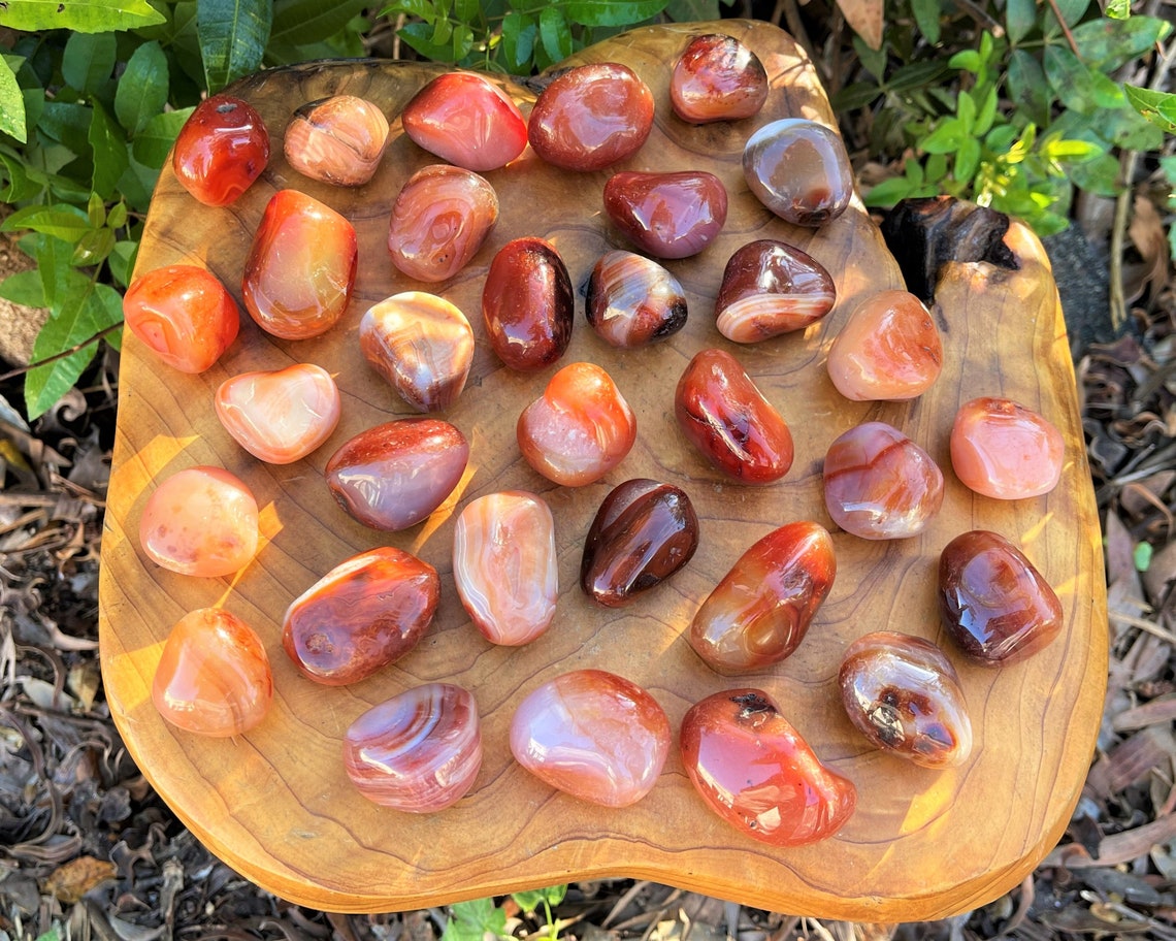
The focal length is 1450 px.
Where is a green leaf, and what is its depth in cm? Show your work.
Pixel: (142, 87)
Opposite edges: (128, 133), (156, 42)
Apparent size = √((156 - 128)² + (133 - 42)²) = 95 px
True size ≈ 2.5 cm
Distance = focal length · true size / apparent size = 1450 · 2.5 / 95 = 38.2 cm
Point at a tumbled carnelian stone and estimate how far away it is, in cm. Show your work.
Pixel: (213, 675)
Opposite edges: (204, 608), (220, 737)
Apparent size = √((220 - 204)² + (737 - 608)²) = 130 px
True size ≈ 2.9 cm
Distance = focal length · true size / apparent size = 1450 · 2.9 / 130 = 32.3 cm
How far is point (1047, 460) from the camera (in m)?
0.37
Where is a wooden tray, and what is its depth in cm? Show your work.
Pixel: (645, 643)
Opposite edges: (116, 480), (1103, 636)
Apparent size = √((1103 - 116)² + (636 - 480)²) = 999 px
True size ≈ 24.4 cm
Distance = focal length · true size / apparent size = 1450 · 24.4 / 999 = 35.4 cm
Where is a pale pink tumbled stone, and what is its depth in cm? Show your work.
Pixel: (591, 737)
Opposite edges: (514, 716), (665, 755)
Apparent size = √((665 - 514)² + (755 - 716)²) = 156 px
True size ≈ 3.6 cm
Distance = focal length · true size / apparent size = 1450 · 3.6 / 156 = 33.5 cm
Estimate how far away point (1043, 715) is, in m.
0.35
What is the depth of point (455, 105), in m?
0.38
